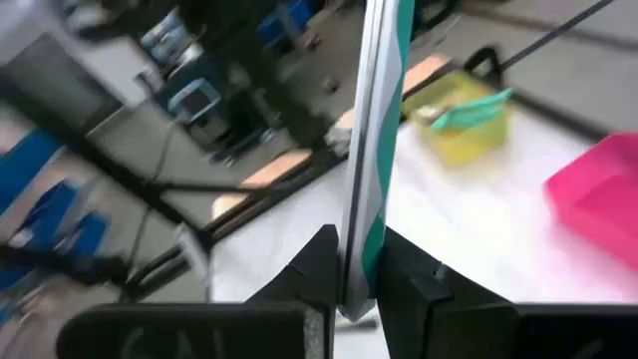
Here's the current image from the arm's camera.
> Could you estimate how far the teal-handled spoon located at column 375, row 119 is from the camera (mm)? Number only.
79
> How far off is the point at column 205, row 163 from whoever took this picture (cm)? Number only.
328.0
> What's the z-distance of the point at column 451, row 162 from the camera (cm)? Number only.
58.5
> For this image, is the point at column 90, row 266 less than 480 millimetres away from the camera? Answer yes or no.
No
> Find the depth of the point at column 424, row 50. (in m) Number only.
2.640
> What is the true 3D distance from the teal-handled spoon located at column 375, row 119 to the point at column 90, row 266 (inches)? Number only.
35.1
